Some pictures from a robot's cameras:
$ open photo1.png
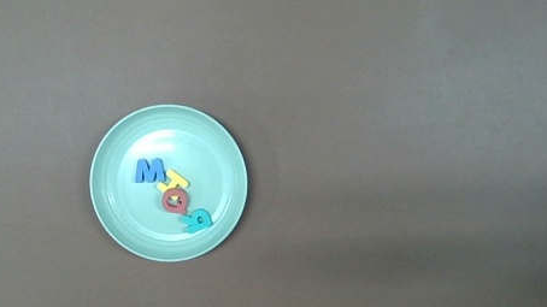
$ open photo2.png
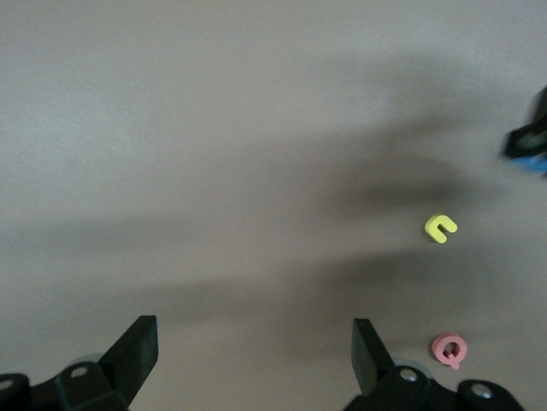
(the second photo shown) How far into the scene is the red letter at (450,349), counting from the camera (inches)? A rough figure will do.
13
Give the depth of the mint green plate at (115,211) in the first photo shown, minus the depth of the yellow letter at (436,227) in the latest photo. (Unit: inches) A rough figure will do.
12
